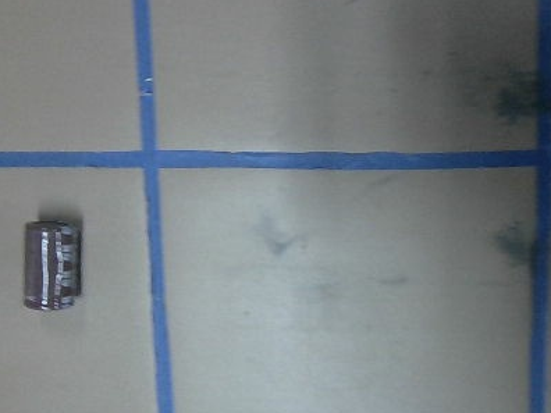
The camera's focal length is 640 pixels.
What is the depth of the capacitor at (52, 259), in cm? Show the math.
Actual size: about 5.4 cm
Opposite edges: (52, 221), (52, 309)
Size in the image = 309 - 221 = 88 px
Depth = focal length * actual size / size in the image = 640 * 5.4 / 88 = 39.3 cm
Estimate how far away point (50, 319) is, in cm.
42.4
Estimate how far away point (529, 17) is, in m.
0.38
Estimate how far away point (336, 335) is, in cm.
41.4
